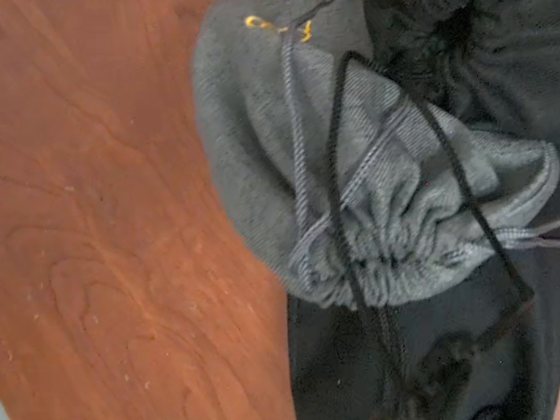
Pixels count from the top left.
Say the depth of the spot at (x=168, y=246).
It's about 390 mm away.
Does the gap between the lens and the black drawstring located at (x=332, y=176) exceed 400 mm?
no
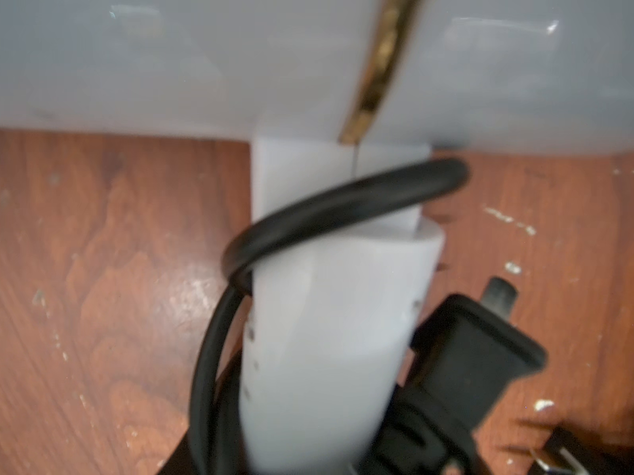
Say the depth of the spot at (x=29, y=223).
It's about 72 mm away.
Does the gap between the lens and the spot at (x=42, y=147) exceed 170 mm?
no
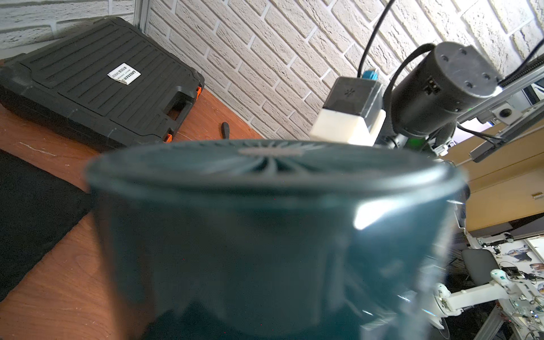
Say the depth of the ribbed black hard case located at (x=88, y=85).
It's about 386 mm away.
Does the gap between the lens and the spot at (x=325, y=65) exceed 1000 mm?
no
